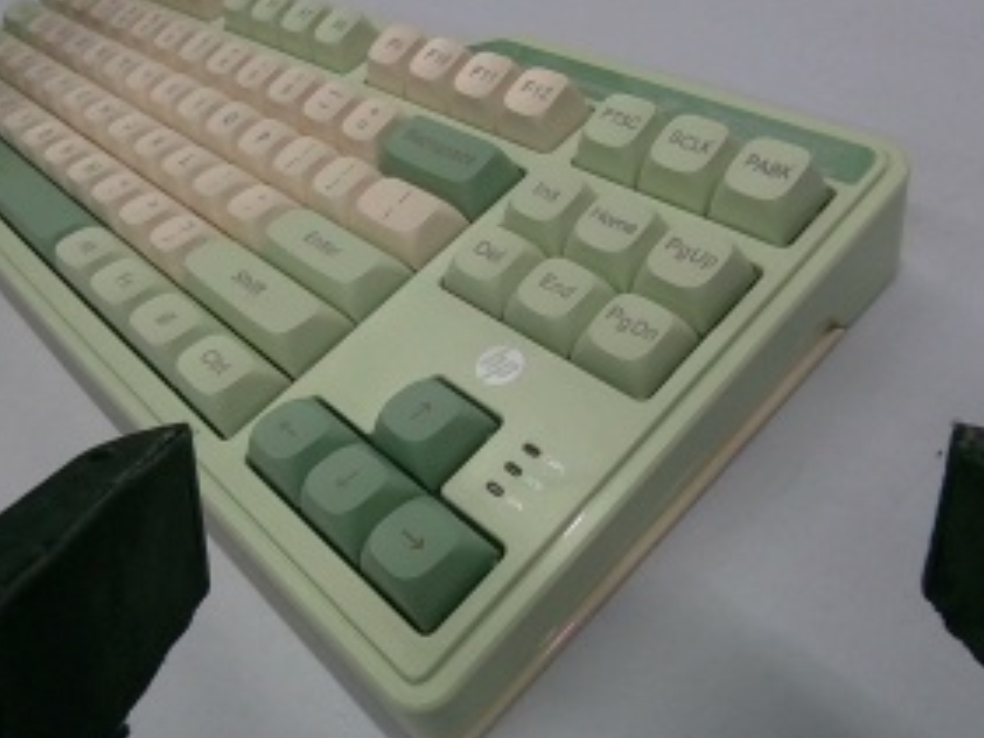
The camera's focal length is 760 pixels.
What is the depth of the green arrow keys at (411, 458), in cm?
13.7
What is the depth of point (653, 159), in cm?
16.5
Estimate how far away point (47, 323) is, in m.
0.196
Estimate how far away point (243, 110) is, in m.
0.226
